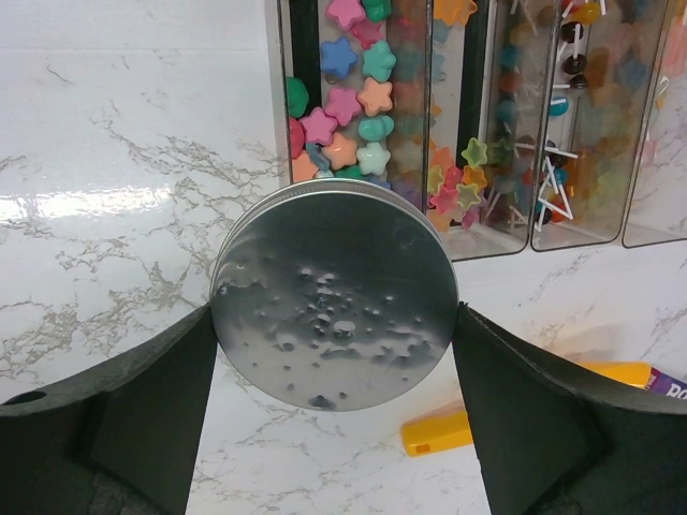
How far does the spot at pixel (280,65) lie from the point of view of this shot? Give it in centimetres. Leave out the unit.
25.9
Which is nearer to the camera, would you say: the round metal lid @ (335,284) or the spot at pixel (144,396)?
spot at pixel (144,396)
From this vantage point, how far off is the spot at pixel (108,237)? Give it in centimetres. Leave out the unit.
26.5
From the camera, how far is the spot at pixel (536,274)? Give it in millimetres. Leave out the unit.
369
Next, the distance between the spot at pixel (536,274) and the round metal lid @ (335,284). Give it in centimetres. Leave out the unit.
29.5
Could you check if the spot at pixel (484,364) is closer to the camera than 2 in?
No
